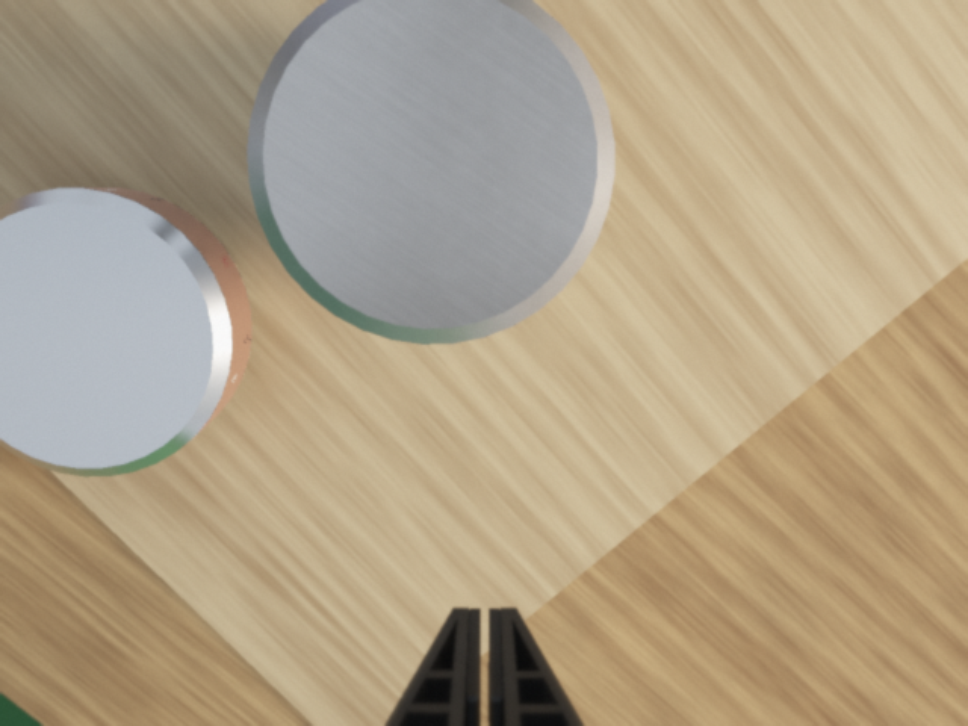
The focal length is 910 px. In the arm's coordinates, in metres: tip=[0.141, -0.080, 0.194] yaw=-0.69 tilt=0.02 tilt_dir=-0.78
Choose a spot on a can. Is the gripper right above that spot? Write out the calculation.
Can: at (431, 164)
Going straight down, the gripper lands at: (473, 402)
Offset right in the image ~ -0.008 m
Offset up in the image ~ 0.076 m
Image right, in the arm's axes = (cos(yaw), sin(yaw)) = (cos(-0.69), sin(-0.69)) = (0.771, -0.637)
Image up, in the arm's axes = (-sin(yaw), cos(yaw)) = (0.637, 0.771)
Move = offset right * image right + offset up * image up = -0.008 * (0.771, -0.637) + 0.076 * (0.637, 0.771) = (0.042, 0.064) m
New position = tip + move = (0.141, -0.080) + (0.042, 0.064) = (0.183, -0.016) m
Distance to move = sqrt(0.042**2 + 0.064**2) = 0.077 m
Lined up (within 0.02 m)? 0.077 >= 0.02, so no
